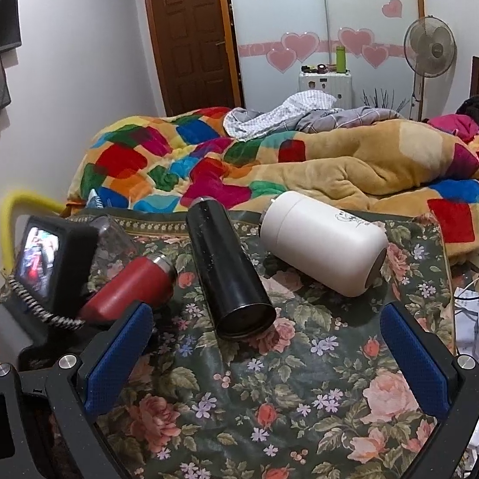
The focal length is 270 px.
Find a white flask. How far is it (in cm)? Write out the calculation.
Position in the image: (326, 242)
Opposite edges: (309, 276), (334, 207)
Size in the image = √((334 − 309)² + (276 − 207)²) = 73 px
Physical size ≈ 7.9 cm
Depth = focal length × physical size ÷ size in the image = 270 × 7.9 ÷ 73 = 29.2 cm
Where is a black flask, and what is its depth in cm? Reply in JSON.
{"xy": [229, 277], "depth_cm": 26.3}
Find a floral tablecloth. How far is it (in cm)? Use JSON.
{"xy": [273, 413], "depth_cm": 20.7}
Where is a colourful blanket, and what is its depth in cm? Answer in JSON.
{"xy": [194, 167], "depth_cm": 74.8}
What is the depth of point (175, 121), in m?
1.067
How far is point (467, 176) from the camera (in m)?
0.565
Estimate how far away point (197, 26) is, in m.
2.054
